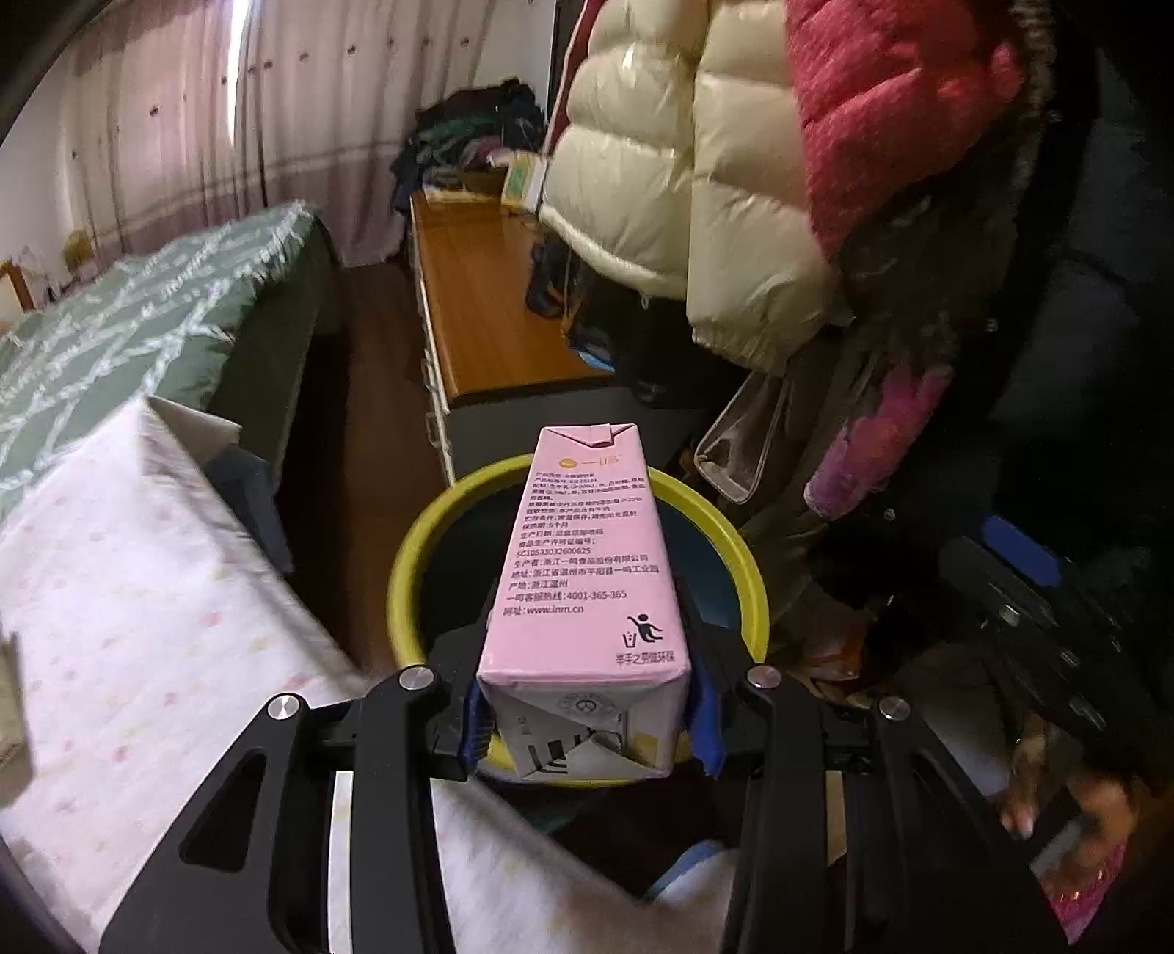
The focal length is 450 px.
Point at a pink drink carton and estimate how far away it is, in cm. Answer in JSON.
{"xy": [588, 573], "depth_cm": 10.4}
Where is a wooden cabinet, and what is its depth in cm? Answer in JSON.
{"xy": [478, 307], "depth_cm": 78.0}
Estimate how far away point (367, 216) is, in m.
2.137
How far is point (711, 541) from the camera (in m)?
0.316
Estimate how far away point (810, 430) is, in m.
0.377
